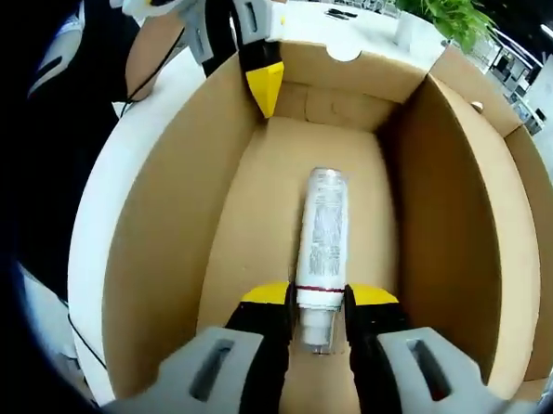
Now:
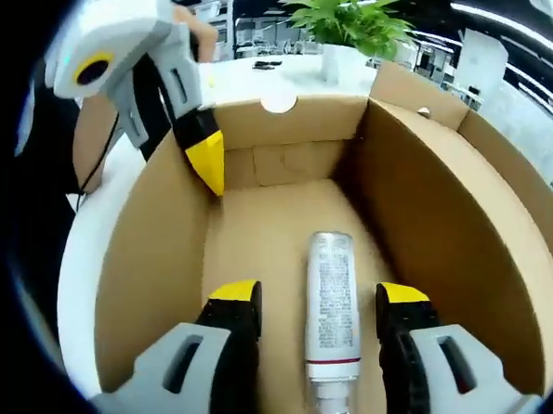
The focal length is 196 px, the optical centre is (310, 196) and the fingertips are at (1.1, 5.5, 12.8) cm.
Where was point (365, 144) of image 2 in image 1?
[412, 113]
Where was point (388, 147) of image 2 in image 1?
[432, 123]
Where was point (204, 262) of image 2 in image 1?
[237, 171]
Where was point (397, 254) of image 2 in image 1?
[408, 217]
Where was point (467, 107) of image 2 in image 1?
[521, 122]
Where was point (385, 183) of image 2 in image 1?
[419, 154]
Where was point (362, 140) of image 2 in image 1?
[411, 109]
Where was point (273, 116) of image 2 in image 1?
[334, 62]
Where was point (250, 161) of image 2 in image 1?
[303, 97]
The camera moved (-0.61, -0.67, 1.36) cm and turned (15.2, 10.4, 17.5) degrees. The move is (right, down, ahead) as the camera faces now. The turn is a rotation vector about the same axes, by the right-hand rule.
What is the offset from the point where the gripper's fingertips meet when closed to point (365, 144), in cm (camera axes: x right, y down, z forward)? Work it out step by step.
In image 1: (412, 113)
Lens distortion: too large to triangulate
Estimated depth ~ 17.3 cm
Right of the camera ~ 5.2 cm
Down from the camera ~ -4.9 cm
From the fingertips = (right, down, depth) - fingertips = (5.2, -4.9, 17.3) - (1.1, 5.5, 12.8) = (4.1, -10.4, 4.5) cm
Between the fingers? no
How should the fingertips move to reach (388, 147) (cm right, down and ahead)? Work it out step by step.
In image 1: (432, 123)
Lens distortion: too large to triangulate
Estimated depth ~ 14.4 cm
Right of the camera ~ 6.3 cm
Down from the camera ~ -4.0 cm
From the fingertips = (right, down, depth) - fingertips = (6.3, -4.0, 14.4) - (1.1, 5.5, 12.8) = (5.2, -9.5, 1.6) cm
Between the fingers? no
